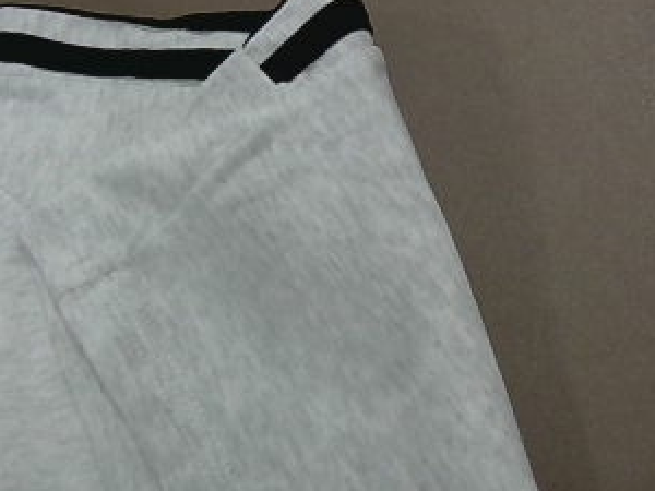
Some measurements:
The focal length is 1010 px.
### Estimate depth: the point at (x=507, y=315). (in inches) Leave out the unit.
11

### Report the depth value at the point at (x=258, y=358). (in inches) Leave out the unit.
11

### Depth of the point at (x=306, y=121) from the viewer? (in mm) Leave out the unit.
284

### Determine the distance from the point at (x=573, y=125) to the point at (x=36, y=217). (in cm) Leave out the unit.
17

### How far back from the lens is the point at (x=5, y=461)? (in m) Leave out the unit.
0.30

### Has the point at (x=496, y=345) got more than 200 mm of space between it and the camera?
Yes

